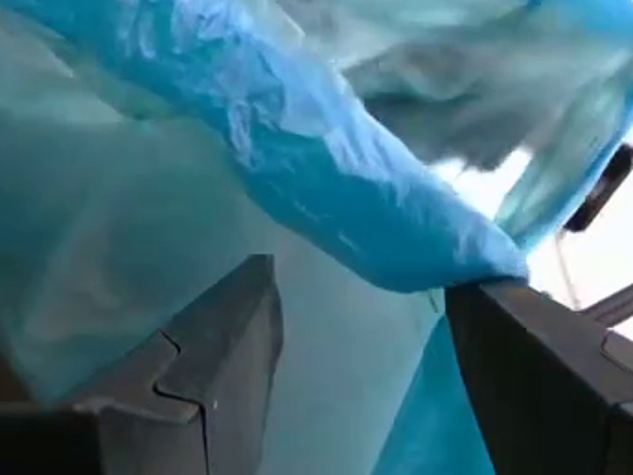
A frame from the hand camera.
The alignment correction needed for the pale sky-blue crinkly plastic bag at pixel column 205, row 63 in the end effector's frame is 3 cm to the left and 4 cm up.
